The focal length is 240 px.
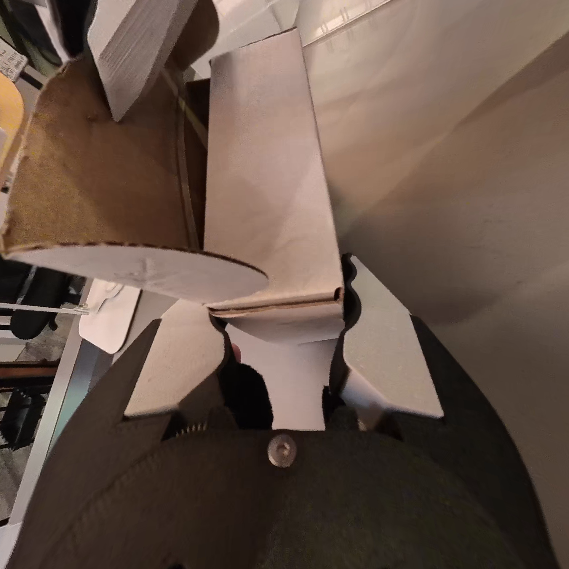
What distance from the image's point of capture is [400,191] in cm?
17.7

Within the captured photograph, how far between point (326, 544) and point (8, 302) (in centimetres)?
233.6

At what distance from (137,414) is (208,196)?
7.9cm

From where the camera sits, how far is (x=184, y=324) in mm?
86

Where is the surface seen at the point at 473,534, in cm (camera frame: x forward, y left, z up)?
(3.9, -3.1, -4.1)

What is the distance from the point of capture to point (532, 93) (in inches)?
5.84

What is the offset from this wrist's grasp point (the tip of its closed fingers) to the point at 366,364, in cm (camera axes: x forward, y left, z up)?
(-8.0, -2.4, -3.9)

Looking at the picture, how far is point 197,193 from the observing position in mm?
115

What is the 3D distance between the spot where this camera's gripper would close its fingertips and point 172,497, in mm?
123

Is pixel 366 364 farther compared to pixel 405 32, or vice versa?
pixel 405 32

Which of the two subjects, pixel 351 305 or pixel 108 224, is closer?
pixel 108 224

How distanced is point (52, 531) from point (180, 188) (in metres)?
0.107

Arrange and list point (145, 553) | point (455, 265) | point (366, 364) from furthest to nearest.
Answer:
1. point (455, 265)
2. point (366, 364)
3. point (145, 553)

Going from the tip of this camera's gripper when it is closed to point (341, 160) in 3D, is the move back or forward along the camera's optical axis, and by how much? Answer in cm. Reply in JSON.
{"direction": "forward", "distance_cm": 6.0}

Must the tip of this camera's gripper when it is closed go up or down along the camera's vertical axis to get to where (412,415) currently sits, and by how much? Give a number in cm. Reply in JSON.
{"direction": "down", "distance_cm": 4.8}

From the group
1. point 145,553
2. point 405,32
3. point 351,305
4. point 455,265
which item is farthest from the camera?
point 405,32

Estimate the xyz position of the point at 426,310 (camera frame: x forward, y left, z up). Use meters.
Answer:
(0.150, -0.089, -0.016)

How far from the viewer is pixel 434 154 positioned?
0.170m

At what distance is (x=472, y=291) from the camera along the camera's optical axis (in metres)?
0.140

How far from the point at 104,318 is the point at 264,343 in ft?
0.988

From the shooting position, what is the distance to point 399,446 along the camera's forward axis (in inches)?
1.96

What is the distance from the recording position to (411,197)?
172 mm

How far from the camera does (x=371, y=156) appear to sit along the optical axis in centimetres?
19.7

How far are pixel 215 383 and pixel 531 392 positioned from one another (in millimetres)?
152

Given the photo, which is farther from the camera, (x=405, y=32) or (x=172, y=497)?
(x=405, y=32)

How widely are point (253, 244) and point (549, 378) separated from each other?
155 millimetres

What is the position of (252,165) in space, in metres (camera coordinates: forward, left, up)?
(0.099, 0.013, 0.050)
